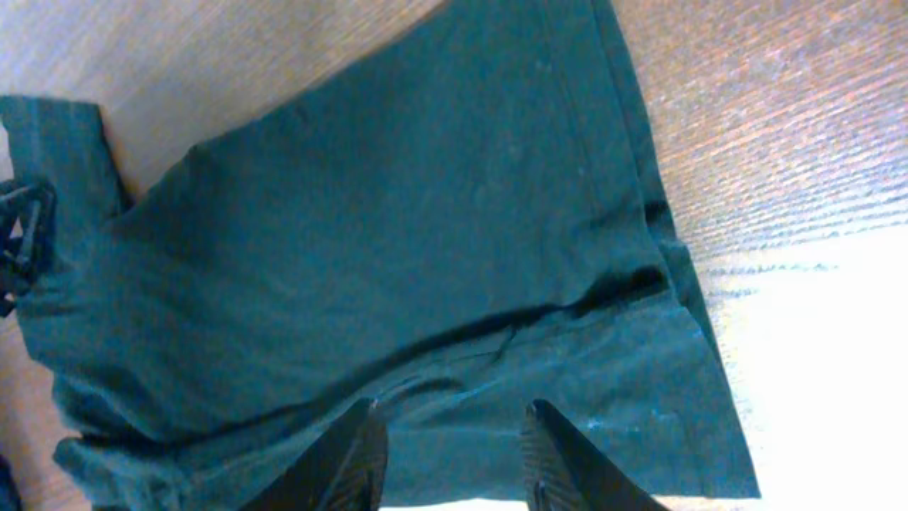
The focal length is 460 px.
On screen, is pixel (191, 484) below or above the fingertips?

Pixel (191, 484) appears below the fingertips in the shot.

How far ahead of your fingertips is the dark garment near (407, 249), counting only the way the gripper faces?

0.176 m in the pointing direction.

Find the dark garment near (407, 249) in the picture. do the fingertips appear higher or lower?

In the picture, the fingertips appear lower than the dark garment near (407, 249).

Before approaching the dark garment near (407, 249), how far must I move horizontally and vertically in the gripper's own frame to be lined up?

It's 0.026 m to the left and 0.039 m down.

